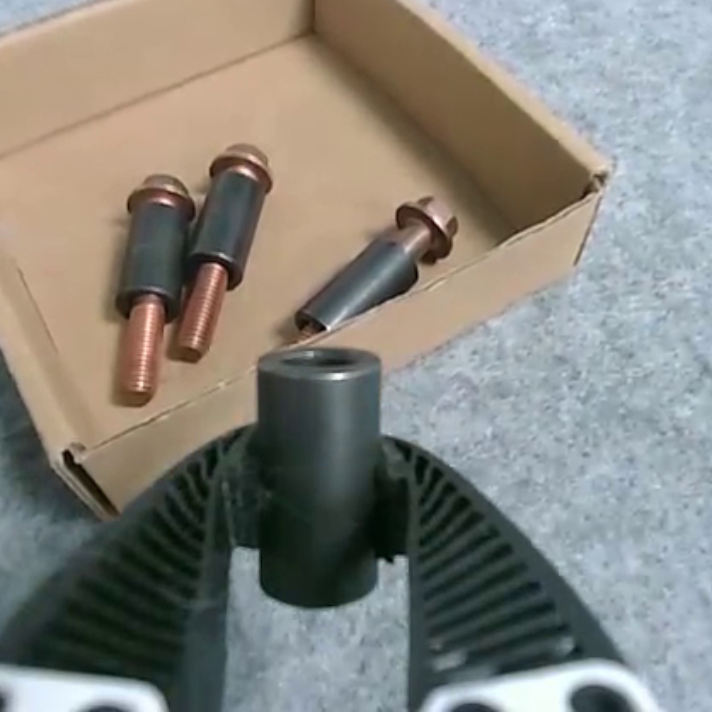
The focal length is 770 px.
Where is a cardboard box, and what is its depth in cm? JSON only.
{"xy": [281, 46], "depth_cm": 29.8}
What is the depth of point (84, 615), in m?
0.08
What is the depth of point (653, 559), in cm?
18.0
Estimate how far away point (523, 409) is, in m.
0.20
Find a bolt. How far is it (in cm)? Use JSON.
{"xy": [241, 174], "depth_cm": 23.8}
